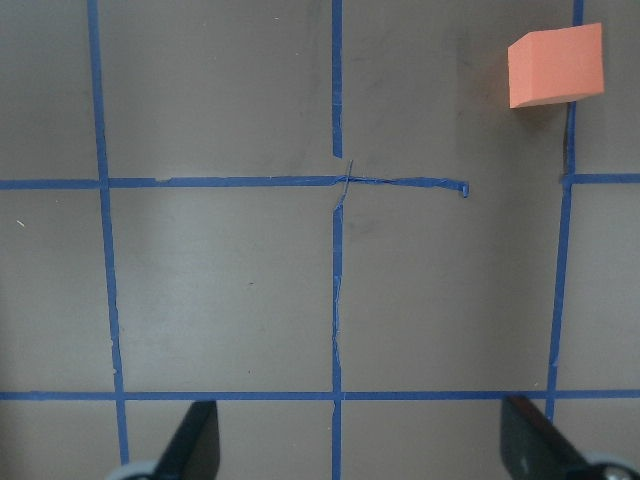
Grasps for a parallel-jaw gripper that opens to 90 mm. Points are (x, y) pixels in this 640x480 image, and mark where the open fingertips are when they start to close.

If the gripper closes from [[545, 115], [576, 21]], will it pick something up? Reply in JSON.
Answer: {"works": true}

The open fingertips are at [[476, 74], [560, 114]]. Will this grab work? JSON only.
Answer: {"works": false, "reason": "slips"}

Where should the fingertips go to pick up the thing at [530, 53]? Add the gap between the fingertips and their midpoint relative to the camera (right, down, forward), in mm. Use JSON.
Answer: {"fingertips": [[547, 23], [550, 115]], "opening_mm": 84, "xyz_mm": [214, -162, 436]}

